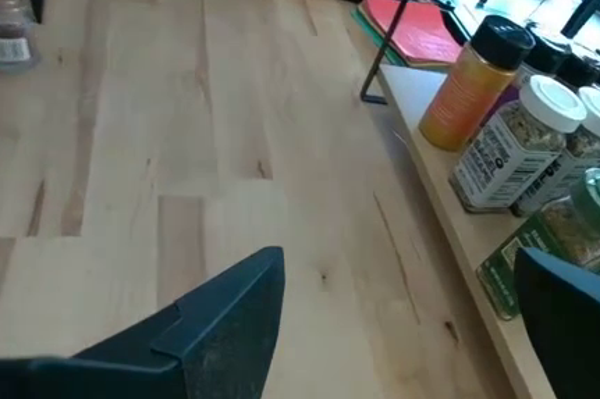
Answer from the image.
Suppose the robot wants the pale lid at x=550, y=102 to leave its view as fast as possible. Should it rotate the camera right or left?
Left
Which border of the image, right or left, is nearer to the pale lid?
Right
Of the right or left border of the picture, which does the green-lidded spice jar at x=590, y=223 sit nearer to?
Right
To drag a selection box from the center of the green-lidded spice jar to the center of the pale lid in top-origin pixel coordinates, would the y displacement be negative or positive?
Negative
